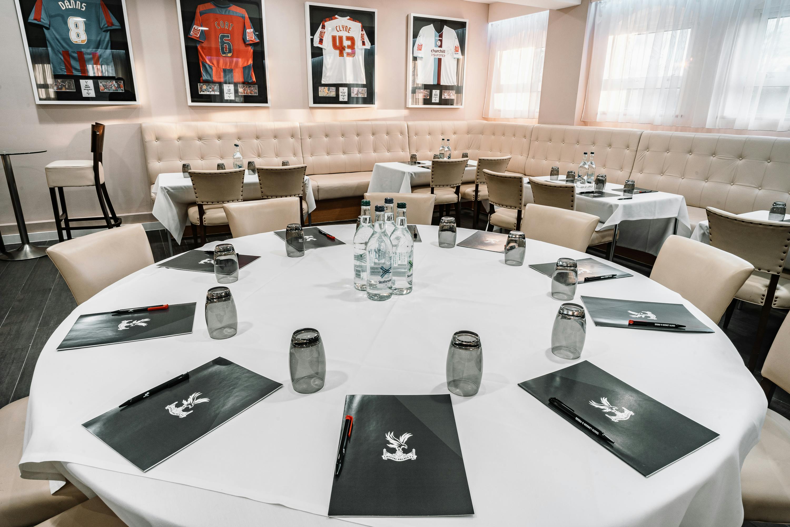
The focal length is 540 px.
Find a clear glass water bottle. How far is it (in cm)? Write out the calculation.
Location: (379, 261)
Endpoints: (379, 205), (379, 299)
Apparent size = 299 - 205 = 94 px
Real size ~ 23.2 cm
Depth = focal length * real size / apparent size = 540 * 23.2 / 94 = 133.3 cm
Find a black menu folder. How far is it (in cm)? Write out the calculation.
Location: (621, 417)
Endpoints: (524, 381), (694, 450)
Apparent size = sqrt((694 - 524)**2 + (450 - 381)**2) = 183 px
Real size ~ 30.2 cm
Depth = focal length * real size / apparent size = 540 * 30.2 / 183 = 89.1 cm
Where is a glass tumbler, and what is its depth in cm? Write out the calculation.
Location: (307, 361)
Endpoints: (306, 328), (308, 393)
Apparent size = sqrt((308 - 306)**2 + (393 - 328)**2) = 65 px
Real size ~ 11.2 cm
Depth = focal length * real size / apparent size = 540 * 11.2 / 65 = 93.0 cm
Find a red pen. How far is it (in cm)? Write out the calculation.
Location: (142, 309)
Endpoints: (113, 312), (169, 306)
Apparent size = sqrt((169 - 113)**2 + (312 - 306)**2) = 56 px
Real size ~ 12.9 cm
Depth = focal length * real size / apparent size = 540 * 12.9 / 56 = 124.4 cm
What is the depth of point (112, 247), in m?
1.609
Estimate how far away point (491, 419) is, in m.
0.876
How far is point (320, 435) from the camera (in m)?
0.835
